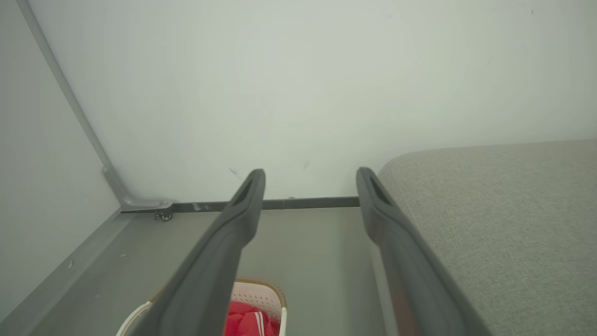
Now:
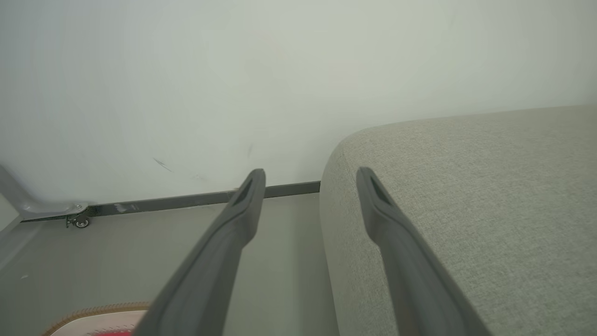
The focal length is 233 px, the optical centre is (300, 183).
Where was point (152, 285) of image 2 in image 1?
hidden
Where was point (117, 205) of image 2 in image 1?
[194, 204]
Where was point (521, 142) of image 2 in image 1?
[540, 169]
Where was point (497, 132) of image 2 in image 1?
[521, 160]
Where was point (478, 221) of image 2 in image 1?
[493, 224]
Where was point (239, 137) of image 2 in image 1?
[299, 155]
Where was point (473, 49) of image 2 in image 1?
[513, 85]
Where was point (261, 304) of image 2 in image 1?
[311, 294]
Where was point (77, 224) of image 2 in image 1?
[163, 217]
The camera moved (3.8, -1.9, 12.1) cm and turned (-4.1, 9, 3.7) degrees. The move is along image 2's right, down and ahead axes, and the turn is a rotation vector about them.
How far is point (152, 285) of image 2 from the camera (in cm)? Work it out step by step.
Same point in image 1: hidden, so can't triangulate
Estimated depth ≈ 58.1 cm
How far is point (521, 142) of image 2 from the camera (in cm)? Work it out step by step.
Same point in image 1: (540, 169)
Lens distortion: too large to triangulate
Estimated depth ≈ 28.6 cm
